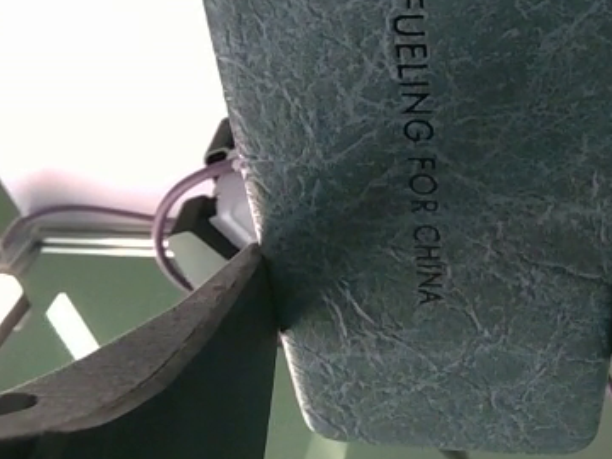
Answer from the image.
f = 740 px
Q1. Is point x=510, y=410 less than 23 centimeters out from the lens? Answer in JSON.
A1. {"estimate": true}

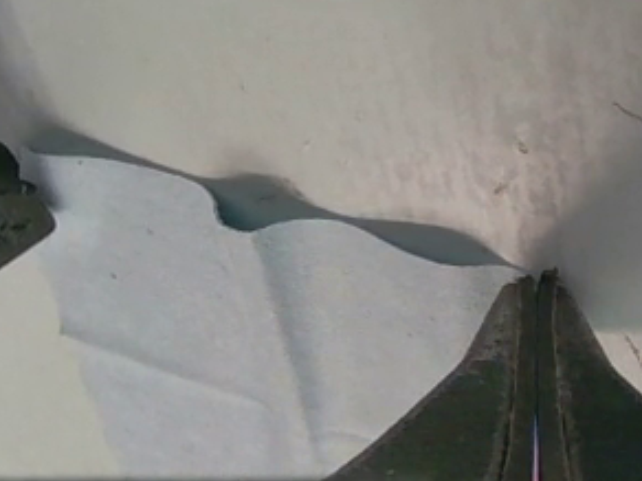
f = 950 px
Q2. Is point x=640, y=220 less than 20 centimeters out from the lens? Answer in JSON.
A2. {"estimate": true}

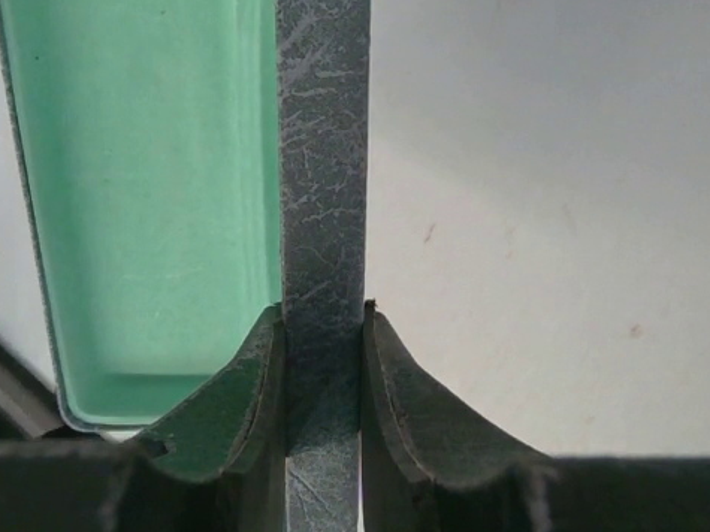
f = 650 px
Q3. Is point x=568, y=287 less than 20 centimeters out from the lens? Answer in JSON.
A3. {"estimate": false}

